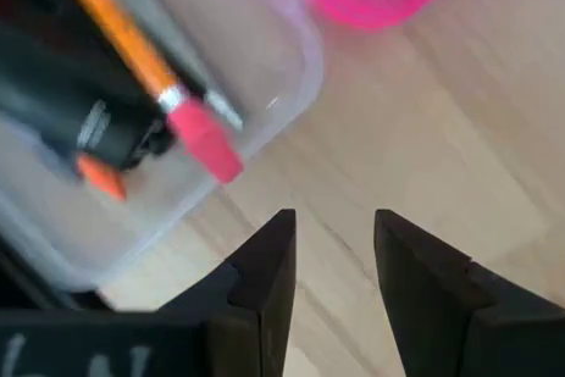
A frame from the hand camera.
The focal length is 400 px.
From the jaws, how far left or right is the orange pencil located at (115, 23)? 0.076 m left
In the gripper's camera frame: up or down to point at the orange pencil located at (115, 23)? up
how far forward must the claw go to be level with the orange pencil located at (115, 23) 0.046 m
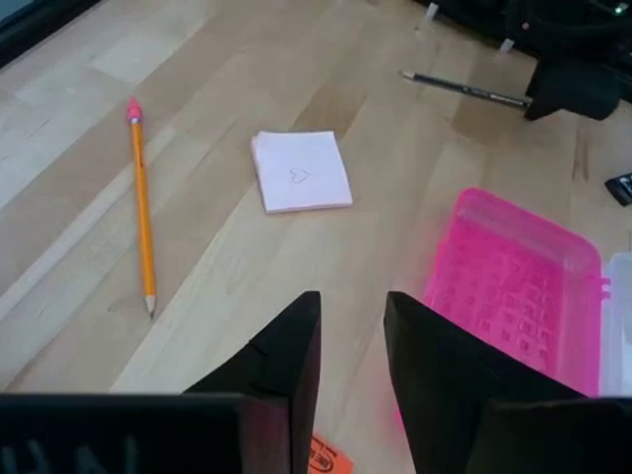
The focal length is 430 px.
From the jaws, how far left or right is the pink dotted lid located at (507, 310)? 0.150 m right
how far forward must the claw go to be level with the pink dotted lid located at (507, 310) 0.215 m
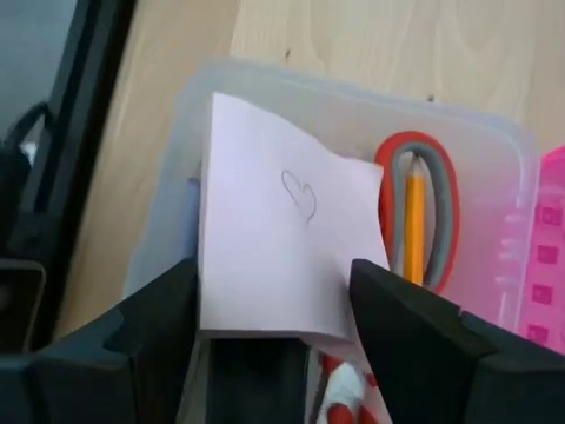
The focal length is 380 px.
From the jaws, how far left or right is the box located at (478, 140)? 0.091 m right
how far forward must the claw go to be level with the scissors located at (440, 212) 0.044 m
